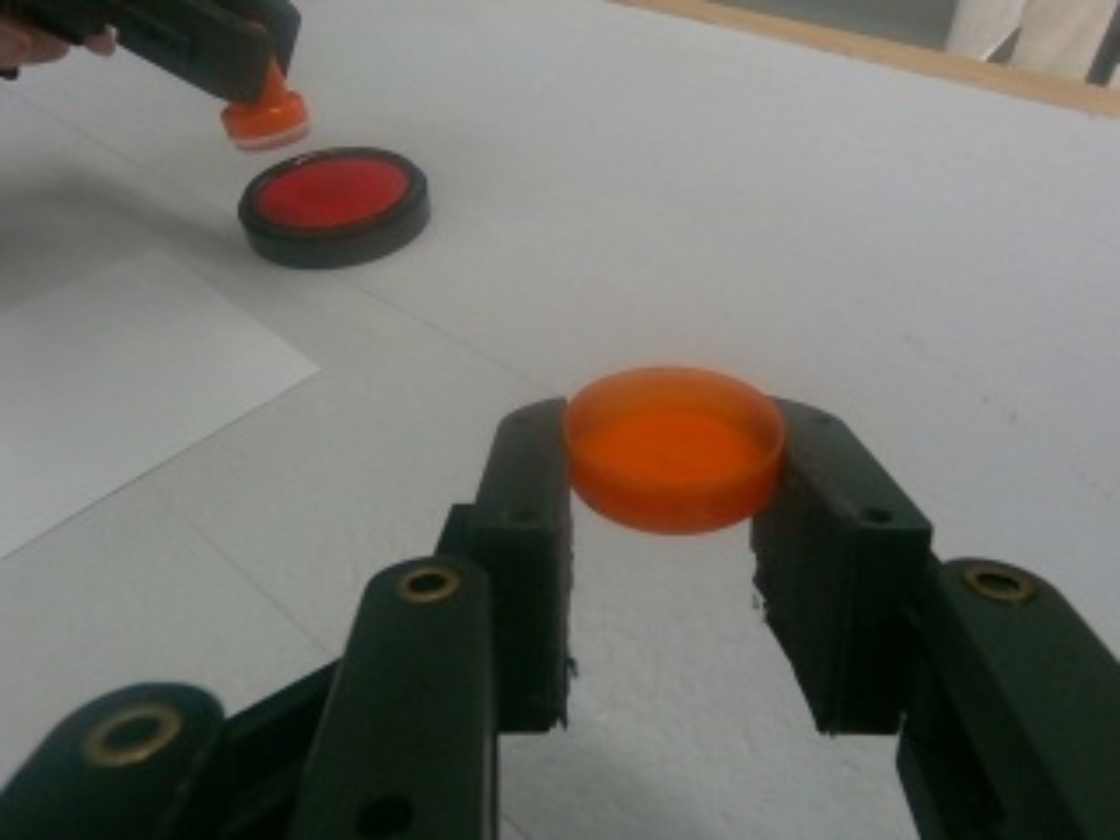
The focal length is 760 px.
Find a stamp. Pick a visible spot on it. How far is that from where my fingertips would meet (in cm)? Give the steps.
Where the fingertips would meet: pixel (657, 463), depth ≈ 11.2 cm
Stamp: pixel (267, 117), depth ≈ 23.3 cm
Ahead = object depth - fingertip depth = 23.3 - 11.2 = 12.1 cm
Right of the fingertips ≈ -11.0 cm
Down from the fingertips ≈ -9.9 cm
Total distance = sqrt(ahead^2 + right^2 + down^2) = sqrt(12.1^2 + (-11.0)^2 + (-9.9)^2) = 19.1 cm
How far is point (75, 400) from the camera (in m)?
0.220
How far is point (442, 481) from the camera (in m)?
0.196
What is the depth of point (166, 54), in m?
0.217
